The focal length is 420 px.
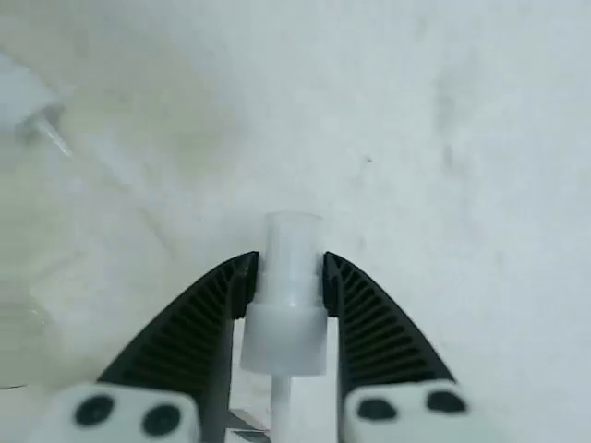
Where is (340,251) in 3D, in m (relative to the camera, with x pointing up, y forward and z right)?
(-0.015, 0.204, 0.018)

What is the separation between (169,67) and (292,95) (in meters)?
0.052

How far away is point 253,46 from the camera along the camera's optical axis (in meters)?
0.168

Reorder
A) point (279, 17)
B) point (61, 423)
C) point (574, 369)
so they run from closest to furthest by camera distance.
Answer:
point (61, 423)
point (279, 17)
point (574, 369)

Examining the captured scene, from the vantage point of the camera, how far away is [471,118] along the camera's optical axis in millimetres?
175

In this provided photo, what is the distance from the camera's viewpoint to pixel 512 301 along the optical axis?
21.1 centimetres

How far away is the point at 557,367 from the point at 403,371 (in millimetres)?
188

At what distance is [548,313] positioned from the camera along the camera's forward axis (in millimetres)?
213

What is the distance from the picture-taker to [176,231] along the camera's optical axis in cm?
20.2

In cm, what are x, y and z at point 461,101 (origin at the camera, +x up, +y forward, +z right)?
(4.9, 17.3, 6.5)

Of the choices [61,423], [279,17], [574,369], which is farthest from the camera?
[574,369]

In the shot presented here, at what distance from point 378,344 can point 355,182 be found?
0.340ft

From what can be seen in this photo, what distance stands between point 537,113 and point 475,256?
0.069 meters

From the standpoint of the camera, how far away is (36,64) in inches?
6.78

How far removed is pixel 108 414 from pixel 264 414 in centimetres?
19.4

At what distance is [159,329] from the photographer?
0.317 feet

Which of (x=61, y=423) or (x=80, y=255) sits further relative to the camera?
(x=80, y=255)

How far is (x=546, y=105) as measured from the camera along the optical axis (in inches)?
6.74

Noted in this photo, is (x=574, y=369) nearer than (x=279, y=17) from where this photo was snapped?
No

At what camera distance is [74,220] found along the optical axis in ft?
0.662

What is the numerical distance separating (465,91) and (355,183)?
5.8 centimetres

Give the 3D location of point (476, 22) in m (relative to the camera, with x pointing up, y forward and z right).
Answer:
(0.077, 0.161, 0.066)
